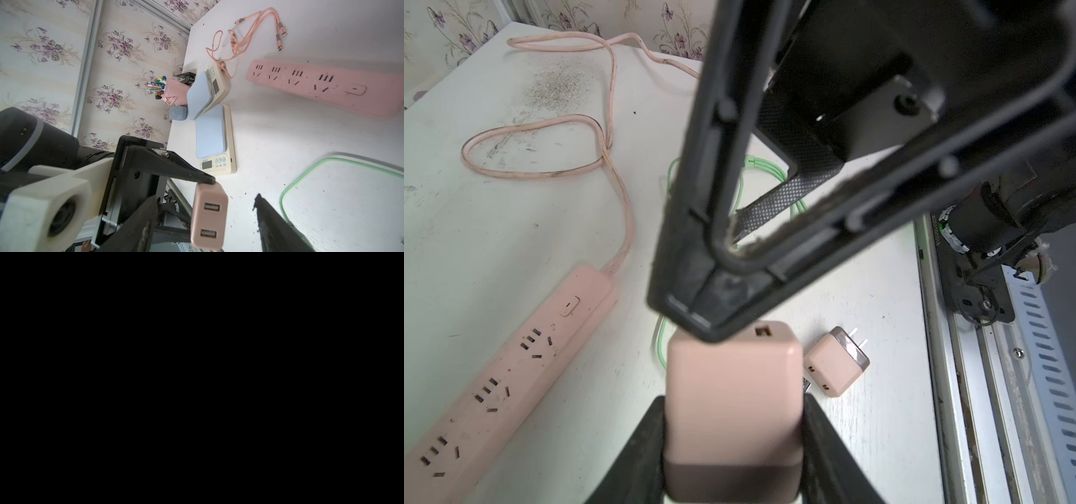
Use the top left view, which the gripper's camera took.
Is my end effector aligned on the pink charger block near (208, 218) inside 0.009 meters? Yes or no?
no
